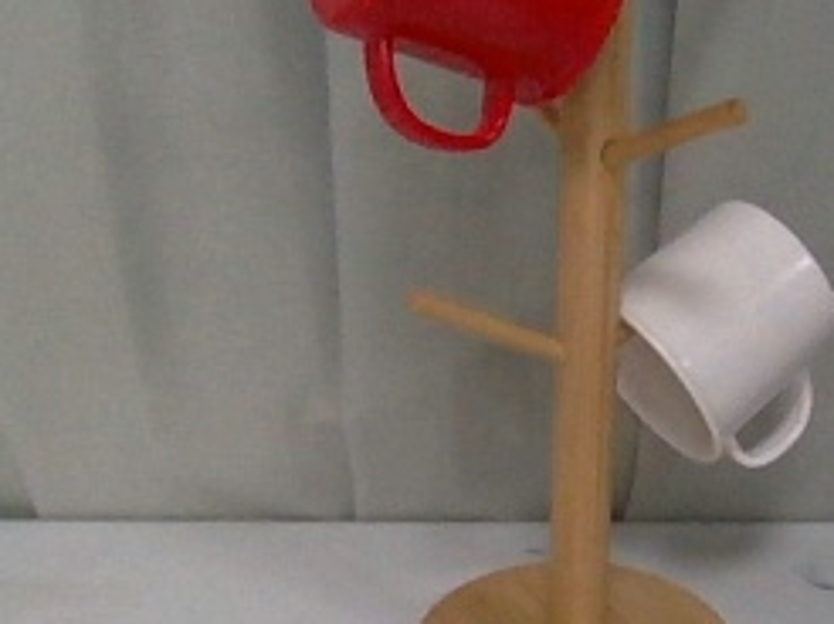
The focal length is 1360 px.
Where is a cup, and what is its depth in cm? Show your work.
Position in the image: (727, 313)
Endpoints: (647, 423), (812, 258)
Apparent size = sqrt((812 - 647)^2 + (423 - 258)^2) = 233 px
Physical size ≈ 8.5 cm
Distance from the camera = focal length * physical size / apparent size = 1360 * 8.5 / 233 = 49.6 cm
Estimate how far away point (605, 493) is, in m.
0.477
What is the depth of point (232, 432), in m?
0.583
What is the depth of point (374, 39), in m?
0.358
